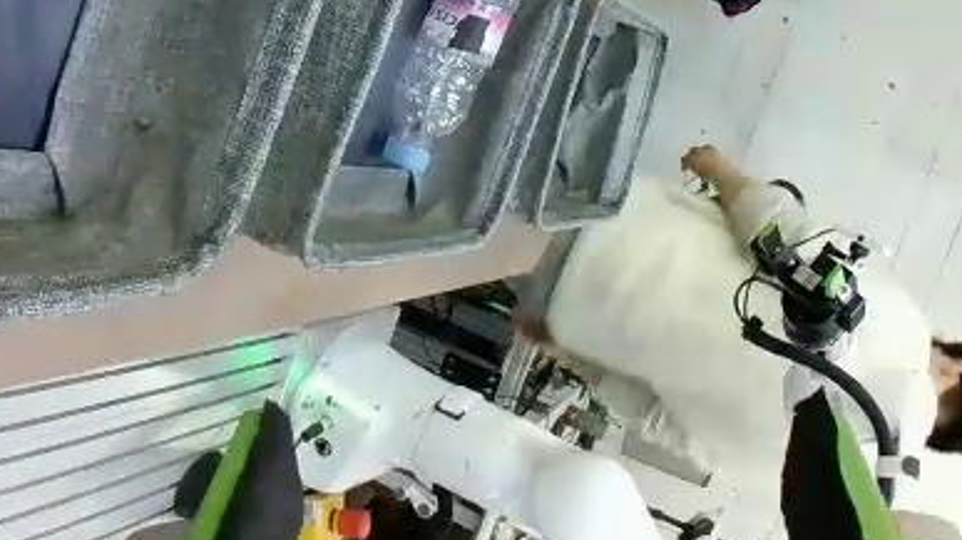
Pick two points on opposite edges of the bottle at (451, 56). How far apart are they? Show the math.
Actual size ≈ 5.2 cm
Endpoints: (414, 44), (487, 68)
Apparent size = √((487 - 414)² + (68 - 44)²) = 77 px
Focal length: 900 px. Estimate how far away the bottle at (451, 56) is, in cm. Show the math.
Depth = focal length × actual size / apparent size = 900 × 5.2 / 77 = 60.8 cm
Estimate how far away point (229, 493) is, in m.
0.123
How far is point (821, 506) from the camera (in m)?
0.124
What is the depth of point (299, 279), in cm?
60.1
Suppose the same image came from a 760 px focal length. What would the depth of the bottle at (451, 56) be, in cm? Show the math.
Depth = focal length × actual size / apparent size = 760 × 5.2 / 77 = 51.3 cm
